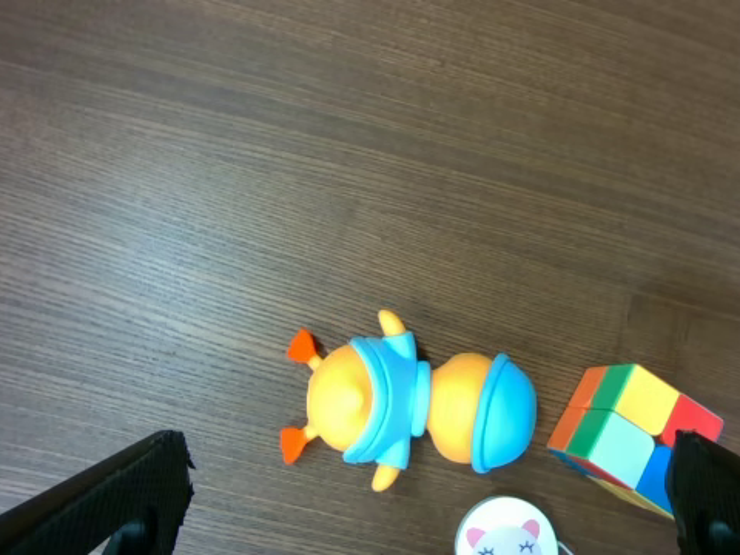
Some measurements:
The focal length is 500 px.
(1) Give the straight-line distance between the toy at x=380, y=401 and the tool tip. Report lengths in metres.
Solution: 0.117 metres
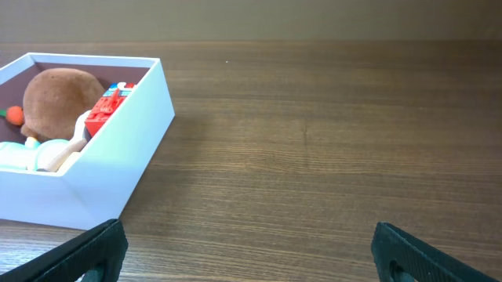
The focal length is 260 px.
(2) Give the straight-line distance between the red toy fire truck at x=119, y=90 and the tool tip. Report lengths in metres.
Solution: 0.278 metres
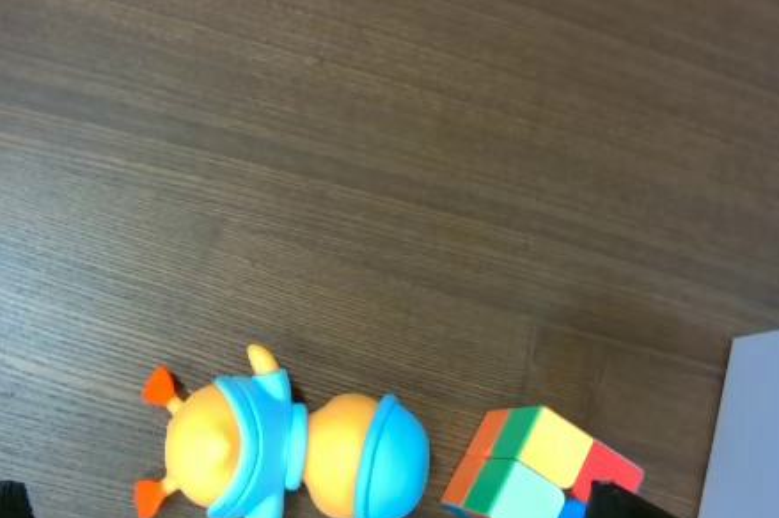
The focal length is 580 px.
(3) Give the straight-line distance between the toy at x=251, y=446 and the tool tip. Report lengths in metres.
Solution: 0.119 metres
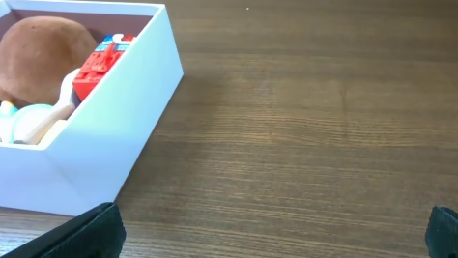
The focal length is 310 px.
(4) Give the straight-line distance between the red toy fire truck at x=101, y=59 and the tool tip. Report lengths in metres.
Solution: 0.268 metres
